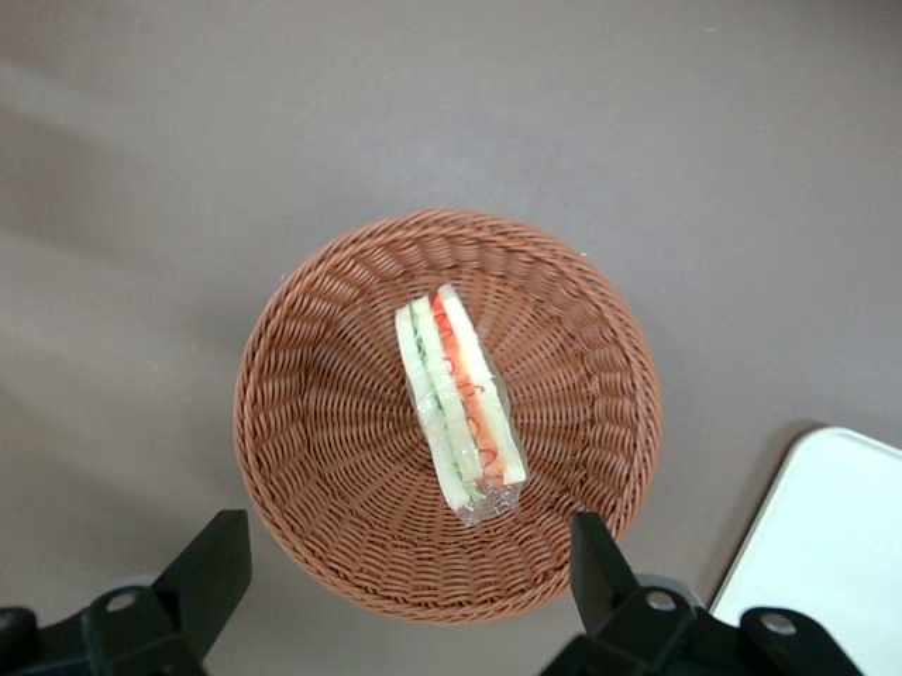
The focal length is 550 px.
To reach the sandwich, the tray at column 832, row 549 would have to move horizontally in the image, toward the left.
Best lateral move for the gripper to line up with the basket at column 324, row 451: left.
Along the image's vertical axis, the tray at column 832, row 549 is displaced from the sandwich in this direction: down.
